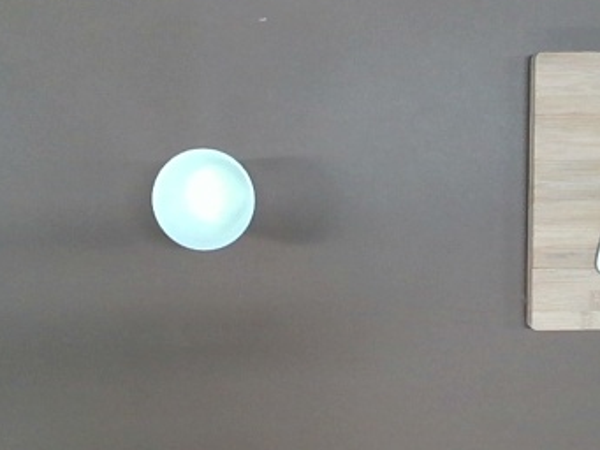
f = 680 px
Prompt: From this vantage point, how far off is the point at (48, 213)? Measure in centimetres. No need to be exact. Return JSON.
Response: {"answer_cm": 61}

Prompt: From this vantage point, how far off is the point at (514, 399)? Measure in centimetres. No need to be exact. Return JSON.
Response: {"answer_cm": 59}

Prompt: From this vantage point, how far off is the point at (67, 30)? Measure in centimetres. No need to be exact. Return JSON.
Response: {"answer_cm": 59}

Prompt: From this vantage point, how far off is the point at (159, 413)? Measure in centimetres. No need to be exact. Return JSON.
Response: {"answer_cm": 62}

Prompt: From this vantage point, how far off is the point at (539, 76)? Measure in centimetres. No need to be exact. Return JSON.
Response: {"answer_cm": 56}

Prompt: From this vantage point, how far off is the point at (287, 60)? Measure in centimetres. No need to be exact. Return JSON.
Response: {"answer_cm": 58}

